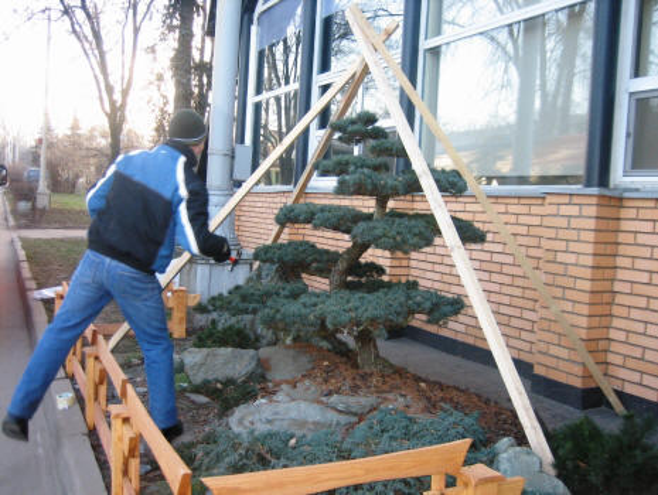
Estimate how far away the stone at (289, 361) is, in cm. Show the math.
Edges: (260, 363), (313, 363)
Actual span ≈ 37.7 cm
Apparent span = 313 - 260 = 53 px
Focal length ≈ 610 px
Distance = focal length · actual span / apparent span = 610 · 37.7 / 53 = 433.9 cm
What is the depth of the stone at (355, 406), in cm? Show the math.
Edges: (325, 401), (379, 403)
Actual span ≈ 31.0 cm
Apparent span = √((379 - 325)² + (403 - 401)²) = 54 px
Distance = focal length · actual span / apparent span = 610 · 31.0 / 54 = 350.2 cm
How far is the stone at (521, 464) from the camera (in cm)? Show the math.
Edges: (494, 460), (541, 463)
Actual span ≈ 21.2 cm
Apparent span = √((541 - 494)² + (463 - 460)²) = 47 px
Distance = focal length · actual span / apparent span = 610 · 21.2 / 47 = 275.1 cm
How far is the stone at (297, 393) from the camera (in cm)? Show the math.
Edges: (274, 395), (321, 397)
Actual span ≈ 29.1 cm
Apparent span = √((321 - 274)² + (397 - 395)²) = 47 px
Distance = focal length · actual span / apparent span = 610 · 29.1 / 47 = 377.7 cm
